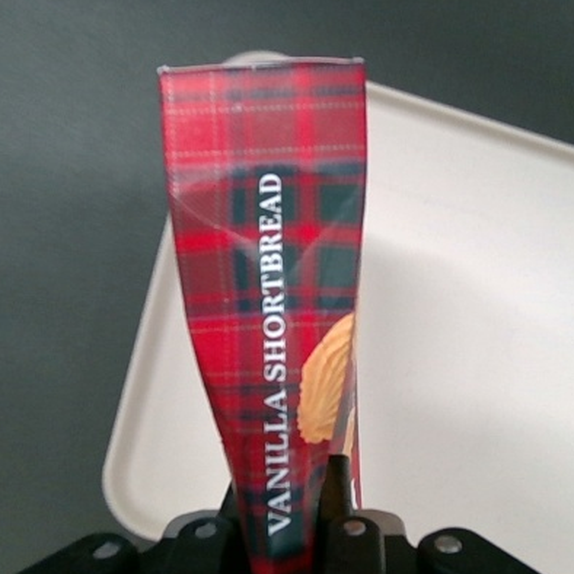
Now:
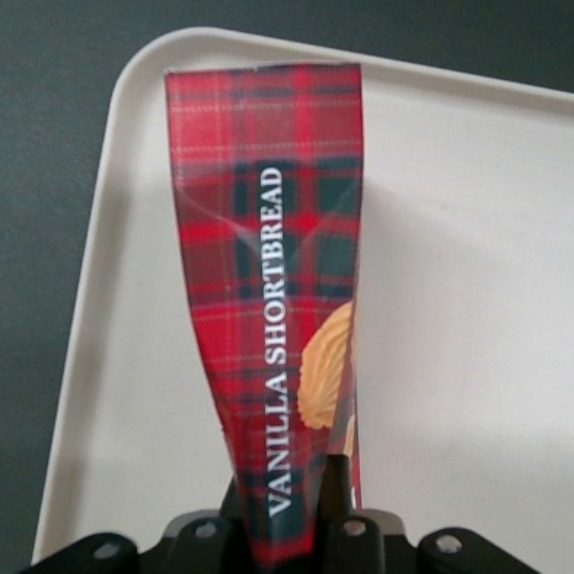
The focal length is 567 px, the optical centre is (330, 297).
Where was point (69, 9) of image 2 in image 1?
[164, 31]
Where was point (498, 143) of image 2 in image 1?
[465, 163]
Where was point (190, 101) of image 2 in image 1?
moved
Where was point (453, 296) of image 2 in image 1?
[420, 269]
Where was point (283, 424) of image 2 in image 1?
moved
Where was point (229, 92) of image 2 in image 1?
moved
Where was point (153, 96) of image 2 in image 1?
hidden
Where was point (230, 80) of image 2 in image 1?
moved
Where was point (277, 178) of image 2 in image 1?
moved
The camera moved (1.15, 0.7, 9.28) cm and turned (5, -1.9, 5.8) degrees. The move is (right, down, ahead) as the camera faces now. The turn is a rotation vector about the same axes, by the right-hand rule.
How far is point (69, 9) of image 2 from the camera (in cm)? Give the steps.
Match in image 1: (164, 31)
Lens distortion: small
With the camera's turn undone = (164, 31) rotated by (-5, 1.9, -5.8) degrees = (167, 107)
Disparity in x = 167 - 69 = 98 px
Pixels from centre = 167 - 330 = -163 px
Depth = (focal length * move right - pixels from centre * move ahead) / disparity = (567 * 1.15 - (-163) * 9.28) / 98 = (652.05 - (-1512.64)) / 98 = 2164.69 / 98 = 22.1 cm
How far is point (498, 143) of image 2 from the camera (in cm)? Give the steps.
Match in image 1: (465, 163)
Lens distortion: small
With the camera's turn undone = (465, 163) rotated by (-5, 1.9, -5.8) degrees = (471, 200)
Disparity in y = 200 - 143 = 57 px
Pixels from centre = 200 - 297 = -97 px
Depth = (focal length * move down - pixels from centre * move ahead) / disparity = (567 * 0.7 - (-97) * 9.28) / 57 = (396.9 - (-900.16)) / 57 = 1297.06 / 57 = 22.8 cm
